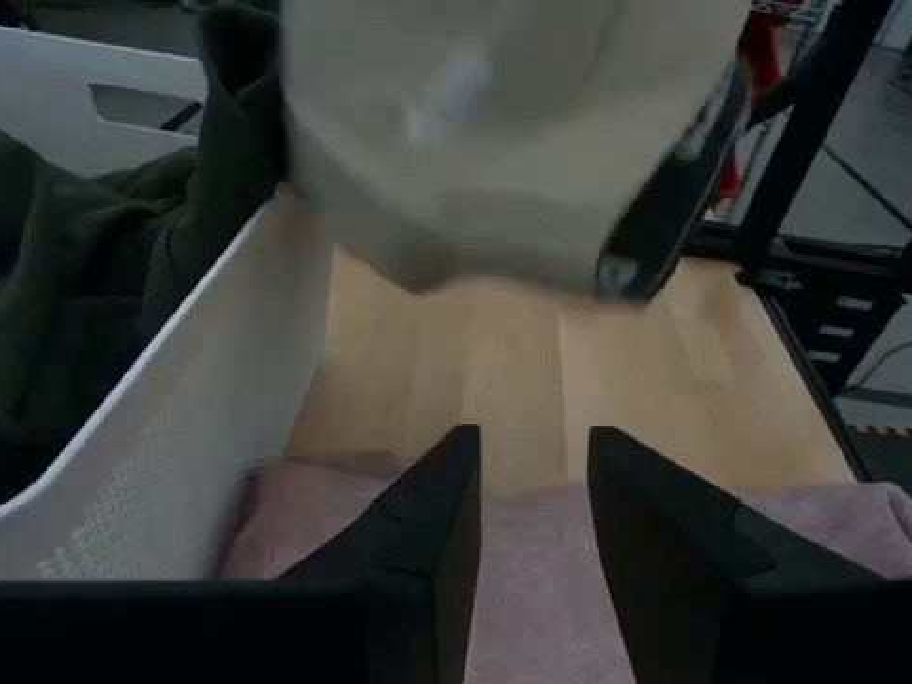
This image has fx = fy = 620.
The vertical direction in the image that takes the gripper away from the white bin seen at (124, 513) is up.
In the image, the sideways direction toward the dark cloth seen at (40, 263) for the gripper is left.
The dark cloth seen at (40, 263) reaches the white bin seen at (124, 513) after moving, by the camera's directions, 91 mm right, 91 mm down and 88 mm back.
